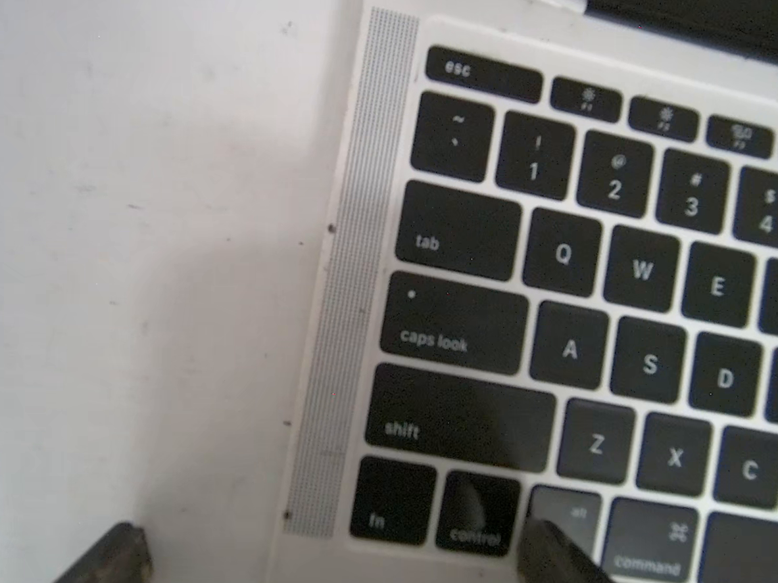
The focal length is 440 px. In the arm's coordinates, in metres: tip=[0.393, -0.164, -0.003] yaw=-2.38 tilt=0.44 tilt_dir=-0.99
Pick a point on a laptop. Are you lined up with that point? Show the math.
Laptop: pixel (640, 327)
Where the gripper would land: (334, 541)
Error right in the picture ≈ 0.061 m
Error up in the picture ≈ 0.044 m
Picture right, in the arm's axes = (cos(yaw), sin(yaw)) = (cos(-2.38), sin(-2.38)) = (-0.724, -0.690)
Picture up, in the arm's axes = (-sin(yaw), cos(yaw)) = (0.690, -0.724)
Move = error right * picture right + error up * picture up = 0.061 * (-0.724, -0.690) + 0.044 * (0.690, -0.724) = (-0.014, -0.074) m
Target = tip + move = (0.393, -0.164) + (-0.014, -0.074) = (0.379, -0.238) m
Length of the move = sqrt((-0.014)^2 + (-0.074)^2) = 0.075 m
Lined up (within 0.02 m)? 0.075 >= 0.02, so no
